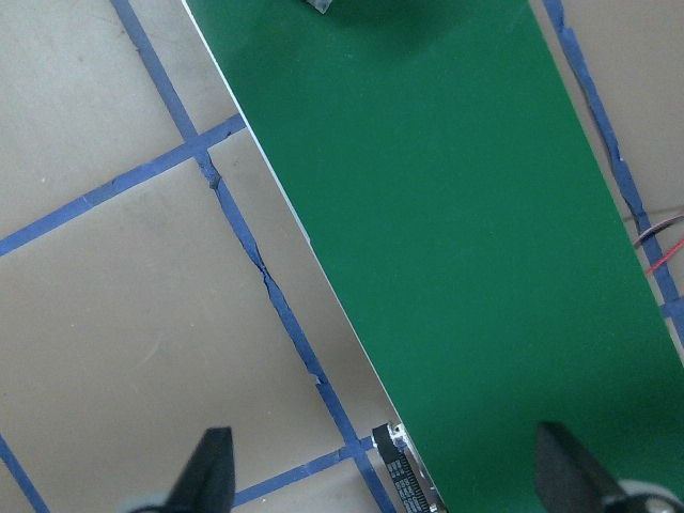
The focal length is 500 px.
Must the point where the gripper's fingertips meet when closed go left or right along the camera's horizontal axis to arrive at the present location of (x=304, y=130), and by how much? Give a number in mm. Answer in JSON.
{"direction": "left", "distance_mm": 32}

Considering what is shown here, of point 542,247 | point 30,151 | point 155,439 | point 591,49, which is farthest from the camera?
point 155,439

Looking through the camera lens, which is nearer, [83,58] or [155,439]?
[83,58]

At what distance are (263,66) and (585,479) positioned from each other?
22.0 cm

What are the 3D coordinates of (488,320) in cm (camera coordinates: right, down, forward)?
(7.7, 3.4, 26.4)

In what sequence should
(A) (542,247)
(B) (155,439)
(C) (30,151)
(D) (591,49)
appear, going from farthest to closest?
(B) (155,439)
(C) (30,151)
(D) (591,49)
(A) (542,247)

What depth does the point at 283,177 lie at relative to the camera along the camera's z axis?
0.841 feet

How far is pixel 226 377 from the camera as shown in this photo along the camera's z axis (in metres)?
0.352

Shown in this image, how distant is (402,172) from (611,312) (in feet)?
0.433

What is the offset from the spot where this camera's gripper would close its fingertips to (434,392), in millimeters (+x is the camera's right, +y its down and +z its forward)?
(37, 17, 111)

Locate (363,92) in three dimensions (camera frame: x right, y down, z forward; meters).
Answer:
(0.010, -0.082, 0.248)

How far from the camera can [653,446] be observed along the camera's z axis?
0.890 ft

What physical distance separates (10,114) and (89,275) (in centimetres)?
11.7

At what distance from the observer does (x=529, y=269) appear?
259mm

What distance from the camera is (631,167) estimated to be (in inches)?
12.47

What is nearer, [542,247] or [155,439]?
[542,247]

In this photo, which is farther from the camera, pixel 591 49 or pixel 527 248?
pixel 591 49

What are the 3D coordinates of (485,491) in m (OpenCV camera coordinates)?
(0.080, 0.132, 0.280)

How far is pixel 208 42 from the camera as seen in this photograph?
24.8 cm

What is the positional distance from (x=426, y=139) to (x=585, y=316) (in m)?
0.125

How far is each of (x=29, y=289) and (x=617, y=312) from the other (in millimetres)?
374

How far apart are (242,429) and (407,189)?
0.217 metres

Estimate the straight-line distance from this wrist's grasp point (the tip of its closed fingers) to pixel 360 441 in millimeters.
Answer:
210

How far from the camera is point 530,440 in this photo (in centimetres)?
27.4

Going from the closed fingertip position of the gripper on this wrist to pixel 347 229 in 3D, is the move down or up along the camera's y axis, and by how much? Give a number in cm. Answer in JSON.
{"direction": "up", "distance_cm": 7.2}

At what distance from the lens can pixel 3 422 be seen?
14.41 inches

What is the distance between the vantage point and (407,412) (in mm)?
274
